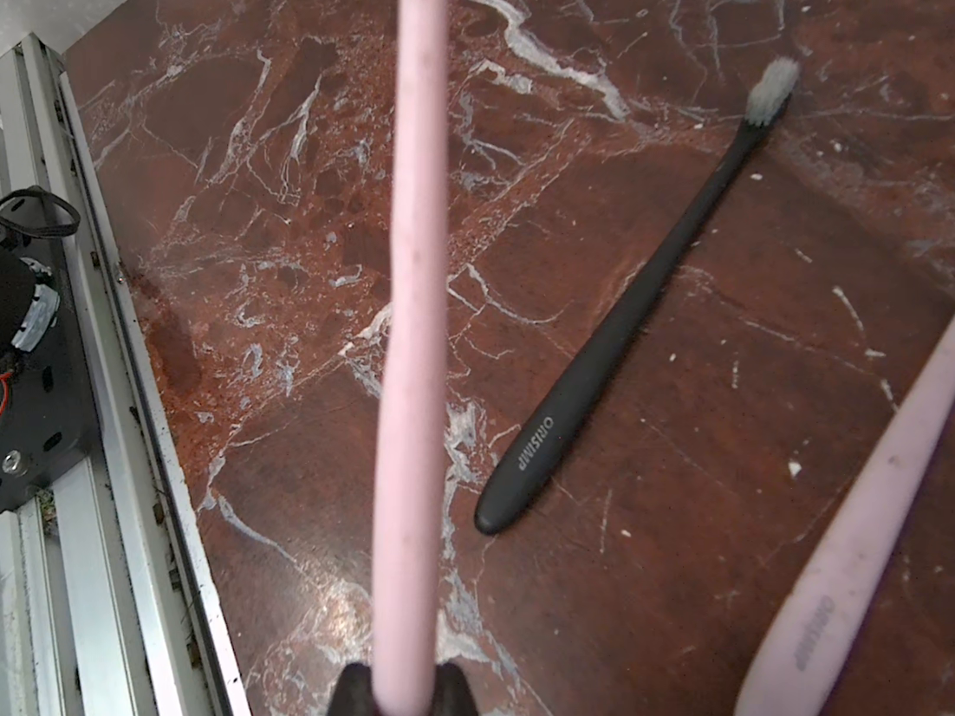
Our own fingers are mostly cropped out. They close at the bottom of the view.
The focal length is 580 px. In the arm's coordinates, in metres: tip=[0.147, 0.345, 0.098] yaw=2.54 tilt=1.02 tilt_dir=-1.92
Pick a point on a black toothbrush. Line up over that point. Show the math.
Black toothbrush: pixel (540, 445)
Spot straight below the gripper: (517, 696)
Gap right in the image ≈ 0.016 m
Gap up in the image ≈ 0.065 m
Image right, in the arm's axes = (cos(yaw), sin(yaw)) = (cos(2.54), sin(2.54)) = (-0.824, 0.566)
Image up, in the arm's axes = (-sin(yaw), cos(yaw)) = (-0.566, -0.824)
Move = gap right × image right + gap up × image up = 0.016 × (-0.824, 0.566) + 0.065 × (-0.566, -0.824) = (-0.050, -0.045) m
Target = tip + move = (0.147, 0.345) + (-0.050, -0.045) = (0.097, 0.300) m
Length of the move = √((-0.050)² + (-0.045)²) = 0.067 m
Lined up already (within 0.02 m)? 0.067 ≥ 0.02, so no
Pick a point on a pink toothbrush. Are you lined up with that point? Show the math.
Pink toothbrush: pixel (800, 659)
Spot straight below the gripper: (517, 696)
Gap right in the image ≈ 0.071 m
Gap up in the image ≈ 0.008 m
Image right, in the arm's axes = (cos(yaw), sin(yaw)) = (cos(2.54), sin(2.54)) = (-0.824, 0.566)
Image up, in the arm's axes = (-sin(yaw), cos(yaw)) = (-0.566, -0.824)
Move = gap right × image right + gap up × image up = 0.071 × (-0.824, 0.566) + 0.008 × (-0.566, -0.824) = (-0.063, 0.034) m
Target = tip + move = (0.147, 0.345) + (-0.063, 0.034) = (0.084, 0.379) m
Length of the move = √((-0.063)² + 0.034²) = 0.072 m
Lined up (within 0.02 m)? 0.072 ≥ 0.02, so no
